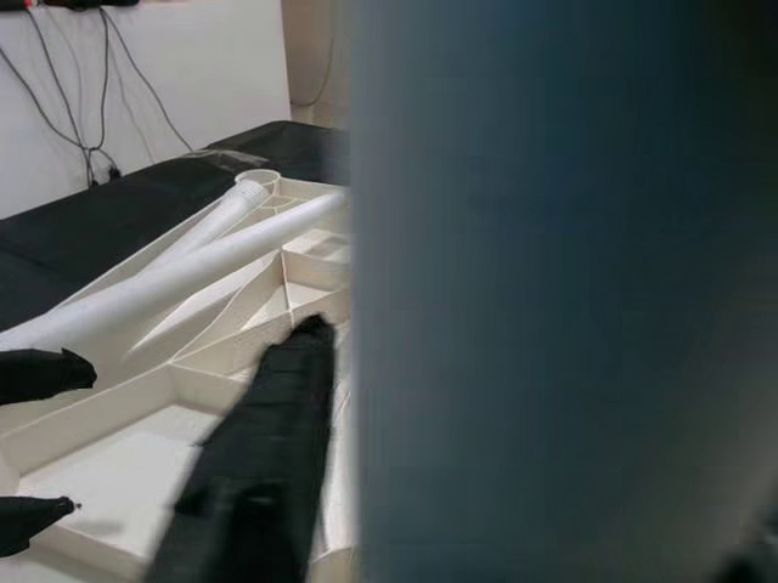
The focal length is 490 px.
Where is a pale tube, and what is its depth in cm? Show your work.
Position in the image: (136, 298)
Endpoints: (169, 263), (184, 298)
Apparent span = √((184 − 169)² + (298 − 263)²) = 38 px
Physical span ≈ 3.0 cm
Depth = focal length × physical span / apparent span = 490 × 3.0 / 38 = 38.7 cm
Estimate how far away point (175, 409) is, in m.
0.343
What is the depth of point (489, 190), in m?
0.053
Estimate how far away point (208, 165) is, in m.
0.776
